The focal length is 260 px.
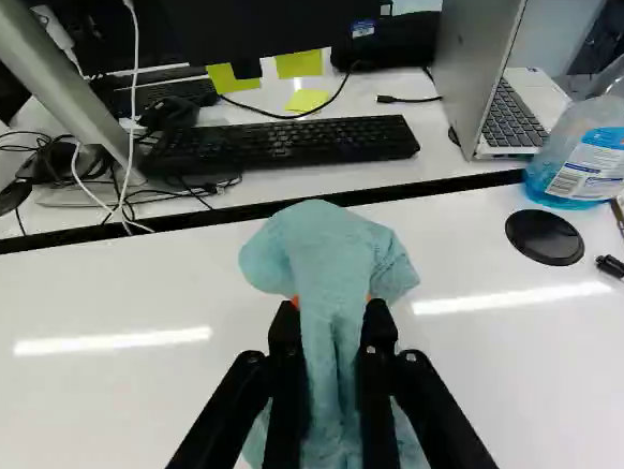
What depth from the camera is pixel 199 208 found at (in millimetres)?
390

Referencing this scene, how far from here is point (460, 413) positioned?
91 millimetres

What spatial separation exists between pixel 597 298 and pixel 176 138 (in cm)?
62.4

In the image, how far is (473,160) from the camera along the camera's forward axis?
39.3cm

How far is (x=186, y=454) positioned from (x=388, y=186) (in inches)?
14.35

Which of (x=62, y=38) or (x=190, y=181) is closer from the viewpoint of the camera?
(x=62, y=38)

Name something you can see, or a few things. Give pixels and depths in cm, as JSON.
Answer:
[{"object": "green towel", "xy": [325, 250], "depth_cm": 14.4}]

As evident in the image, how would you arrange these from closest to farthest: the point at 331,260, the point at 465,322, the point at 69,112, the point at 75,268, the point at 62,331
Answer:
the point at 331,260, the point at 465,322, the point at 62,331, the point at 69,112, the point at 75,268

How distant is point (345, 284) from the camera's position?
132 millimetres

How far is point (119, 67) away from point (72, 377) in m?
0.38

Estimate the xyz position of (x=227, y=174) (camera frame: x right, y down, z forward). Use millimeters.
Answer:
(-133, -94, 422)

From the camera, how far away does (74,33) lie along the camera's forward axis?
1.021 ft

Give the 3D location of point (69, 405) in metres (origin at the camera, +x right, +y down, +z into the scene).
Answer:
(-0.232, 0.163, 0.244)

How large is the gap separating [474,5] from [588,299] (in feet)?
1.30

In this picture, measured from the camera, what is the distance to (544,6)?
1.82 meters

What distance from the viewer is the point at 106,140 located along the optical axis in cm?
36.2

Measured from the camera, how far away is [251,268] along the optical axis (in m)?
0.19

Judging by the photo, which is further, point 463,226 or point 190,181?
point 190,181
